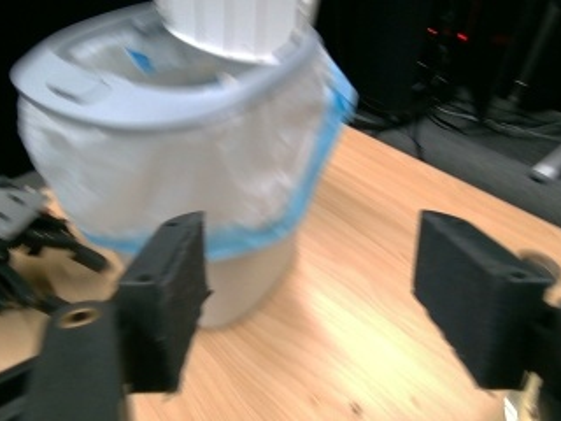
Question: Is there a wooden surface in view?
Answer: Yes, there is a light wooden surface in view.

Question: whether the spot at pixel column 207, row 141 is farther from the viewer than the spot at pixel column 235, row 285
Answer: No

Question: Distance from camera to the bin at pixel column 170, row 176 minus distance to the spot at pixel column 479, row 304: what is it? Answer in a sentence.
Answer: From the viewpoint, the bin at pixel column 170, row 176 is farther than the spot at pixel column 479, row 304 by approximately 15.7 centimeters.

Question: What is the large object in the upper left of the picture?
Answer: It is a bin lined with a white plastic bag that has a blue edge.

Question: What distance is the spot at pixel column 540, row 153 from the camera at? Answer in a sentence.
Answer: The depth at the spot at pixel column 540, row 153 is 175.2 centimeters.

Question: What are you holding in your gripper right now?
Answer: Nothing, the gripper is empty.

